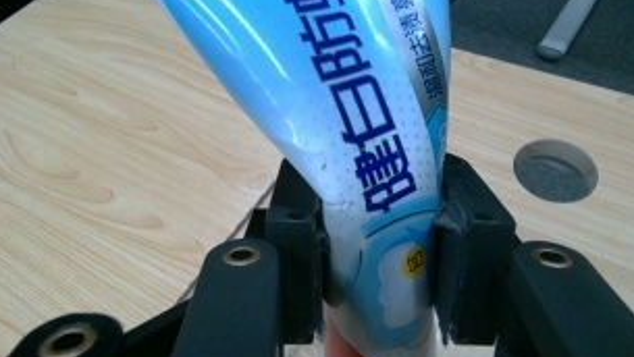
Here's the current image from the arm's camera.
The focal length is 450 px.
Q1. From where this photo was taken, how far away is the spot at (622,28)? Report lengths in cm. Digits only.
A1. 124

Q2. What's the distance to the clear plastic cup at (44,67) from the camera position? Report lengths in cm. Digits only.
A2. Can't see any clear plastic cup

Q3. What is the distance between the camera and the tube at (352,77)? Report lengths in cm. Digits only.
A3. 8

